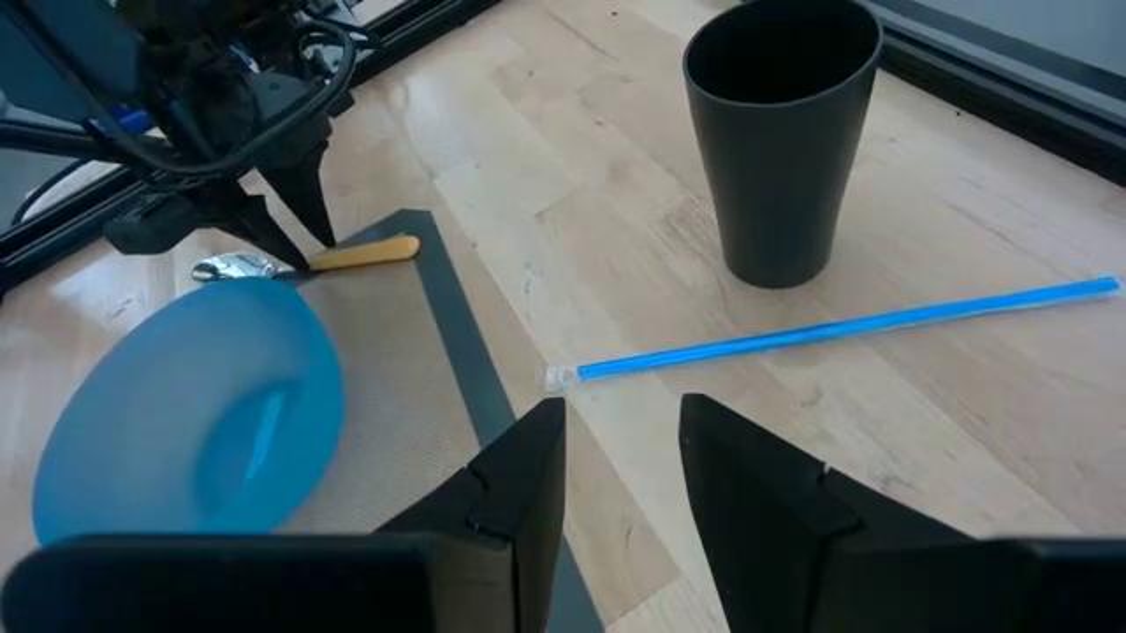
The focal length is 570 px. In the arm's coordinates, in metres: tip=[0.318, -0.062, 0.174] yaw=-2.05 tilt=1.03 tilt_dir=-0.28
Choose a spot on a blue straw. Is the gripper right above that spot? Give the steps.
Blue straw: at (1093, 289)
Spot straight below the gripper: (720, 595)
Offset right in the picture ≈ 0.190 m
Offset up in the picture ≈ 0.119 m
Picture right, in the arm's axes = (cos(yaw), sin(yaw)) = (cos(-2.05), sin(-2.05)) = (-0.461, -0.887)
Picture up, in the arm's axes = (-sin(yaw), cos(yaw)) = (0.887, -0.461)
Move = offset right × picture right + offset up × picture up = 0.190 × (-0.461, -0.887) + 0.119 × (0.887, -0.461) = (0.018, -0.223) m
New position = tip + move = (0.318, -0.062) + (0.018, -0.223) = (0.336, -0.285) m
Distance to move = √(0.018² + (-0.223)²) = 0.224 m
Lined up (within 0.02 m)? 0.224 ≥ 0.02, so no
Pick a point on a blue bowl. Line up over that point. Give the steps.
Blue bowl: at (189, 449)
Spot straight below the gripper: (720, 595)
Offset right in the picture ≈ -0.316 m
Offset up in the picture ≈ 0.099 m
Picture right, in the arm's axes = (cos(yaw), sin(yaw)) = (cos(-2.05), sin(-2.05)) = (-0.461, -0.887)
Picture up, in the arm's axes = (-sin(yaw), cos(yaw)) = (0.887, -0.461)
Move = offset right × picture right + offset up × picture up = -0.316 × (-0.461, -0.887) + 0.099 × (0.887, -0.461) = (0.233, 0.235) m
New position = tip + move = (0.318, -0.062) + (0.233, 0.235) = (0.551, 0.173) m
Distance to move = √(0.233² + 0.235²) = 0.331 m
Lined up already (within 0.02 m)? 0.331 ≥ 0.02, so no
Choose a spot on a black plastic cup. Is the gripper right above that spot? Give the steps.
Black plastic cup: at (783, 55)
Spot straight below the gripper: (720, 595)
Offset right in the picture ≈ 0.074 m
Offset up in the picture ≈ 0.207 m
Picture right, in the arm's axes = (cos(yaw), sin(yaw)) = (cos(-2.05), sin(-2.05)) = (-0.461, -0.887)
Picture up, in the arm's axes = (-sin(yaw), cos(yaw)) = (0.887, -0.461)
Move = offset right × picture right + offset up × picture up = 0.074 × (-0.461, -0.887) + 0.207 × (0.887, -0.461) = (0.149, -0.161) m
New position = tip + move = (0.318, -0.062) + (0.149, -0.161) = (0.467, -0.223) m
Distance to move = √(0.149² + (-0.161)²) = 0.219 m
Lined up (within 0.02 m)? 0.219 ≥ 0.02, so no
